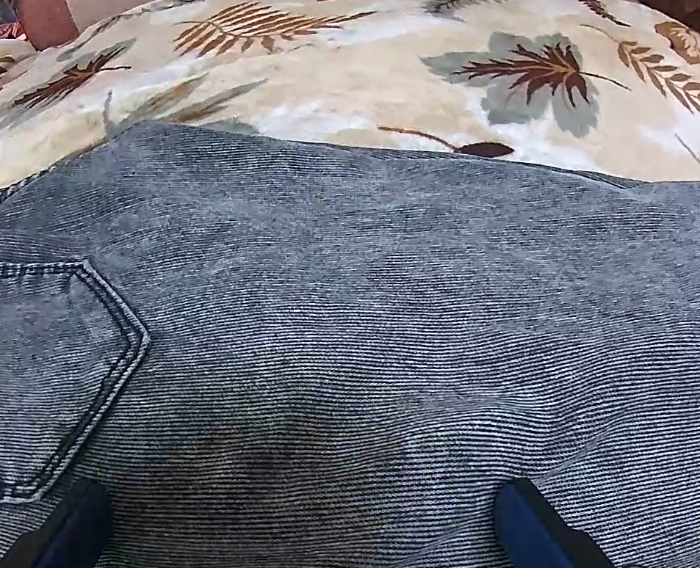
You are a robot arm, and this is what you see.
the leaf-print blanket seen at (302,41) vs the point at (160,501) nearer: point at (160,501)
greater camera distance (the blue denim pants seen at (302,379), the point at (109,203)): point at (109,203)
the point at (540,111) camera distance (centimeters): 23.2
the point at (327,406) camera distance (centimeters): 11.2
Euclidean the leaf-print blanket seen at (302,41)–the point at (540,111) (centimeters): 17.6
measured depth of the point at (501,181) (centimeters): 17.2
